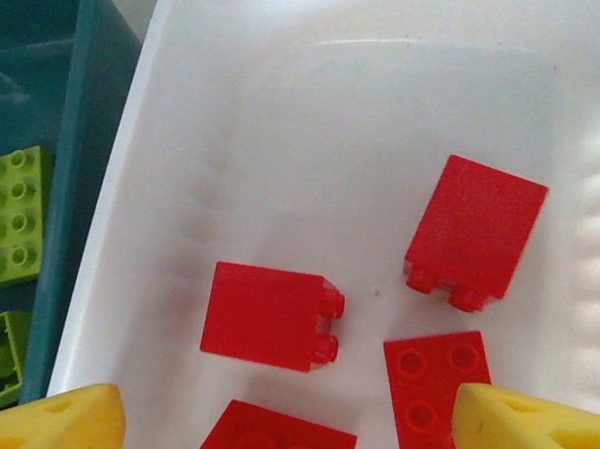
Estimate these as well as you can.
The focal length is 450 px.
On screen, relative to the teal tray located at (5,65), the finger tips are lower.
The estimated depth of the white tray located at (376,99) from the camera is 18.7 centimetres.
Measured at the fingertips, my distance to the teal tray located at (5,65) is 24.9 centimetres.
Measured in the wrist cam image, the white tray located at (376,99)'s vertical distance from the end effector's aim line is 4.4 centimetres up.
